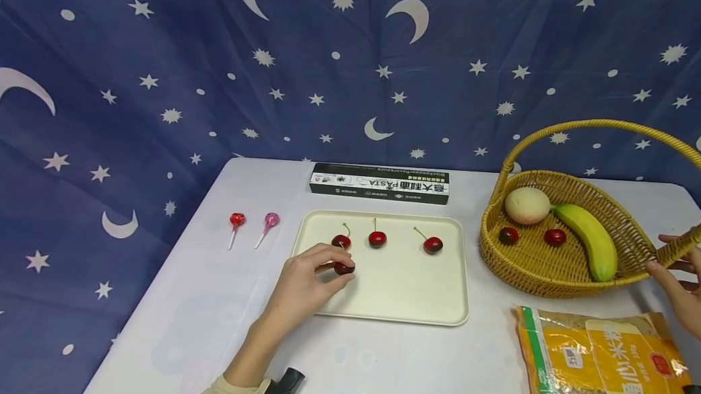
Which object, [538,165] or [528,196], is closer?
[528,196]

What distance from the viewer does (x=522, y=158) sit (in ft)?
2.132

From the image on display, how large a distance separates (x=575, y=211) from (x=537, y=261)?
0.127 metres

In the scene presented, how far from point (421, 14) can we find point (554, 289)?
482mm

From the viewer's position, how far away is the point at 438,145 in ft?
2.170

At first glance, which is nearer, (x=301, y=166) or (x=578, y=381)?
(x=578, y=381)

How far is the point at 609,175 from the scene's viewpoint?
2.184 ft

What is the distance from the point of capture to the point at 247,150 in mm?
748

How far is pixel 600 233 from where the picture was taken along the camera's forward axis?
511 mm

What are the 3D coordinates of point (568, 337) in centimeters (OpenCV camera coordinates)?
(30.5, 21.9, 42.9)

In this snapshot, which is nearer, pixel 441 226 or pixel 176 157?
pixel 441 226

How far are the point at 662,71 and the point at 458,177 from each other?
1.296 feet

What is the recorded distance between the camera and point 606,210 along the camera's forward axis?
1.765ft

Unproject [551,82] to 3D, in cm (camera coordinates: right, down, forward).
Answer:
(33.8, -21.3, 51.1)

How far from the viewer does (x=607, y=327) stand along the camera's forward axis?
1.391 ft

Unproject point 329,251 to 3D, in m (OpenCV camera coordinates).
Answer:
(-0.029, 0.086, 0.459)

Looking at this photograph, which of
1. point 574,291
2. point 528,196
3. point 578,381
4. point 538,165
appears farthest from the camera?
point 538,165

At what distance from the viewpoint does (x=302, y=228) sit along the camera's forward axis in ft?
2.032

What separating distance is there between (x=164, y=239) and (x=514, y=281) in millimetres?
625

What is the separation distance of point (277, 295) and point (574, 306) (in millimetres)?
456

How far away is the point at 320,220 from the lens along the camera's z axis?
2.053 feet

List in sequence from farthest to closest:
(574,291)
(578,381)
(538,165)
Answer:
1. (538,165)
2. (574,291)
3. (578,381)

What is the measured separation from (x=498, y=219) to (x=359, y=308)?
321 millimetres
